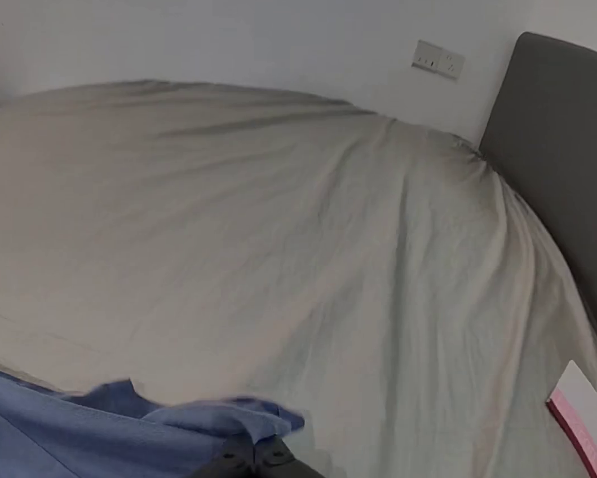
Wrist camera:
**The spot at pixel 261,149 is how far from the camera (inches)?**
26.6 inches

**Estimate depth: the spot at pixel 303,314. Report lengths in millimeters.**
365 millimeters

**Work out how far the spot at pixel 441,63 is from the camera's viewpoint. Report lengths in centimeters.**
97.5 centimeters

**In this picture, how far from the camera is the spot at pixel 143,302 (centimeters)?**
33.5 centimeters

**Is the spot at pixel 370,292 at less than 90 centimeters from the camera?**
yes

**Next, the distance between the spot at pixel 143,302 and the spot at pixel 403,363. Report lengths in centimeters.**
31.1 centimeters

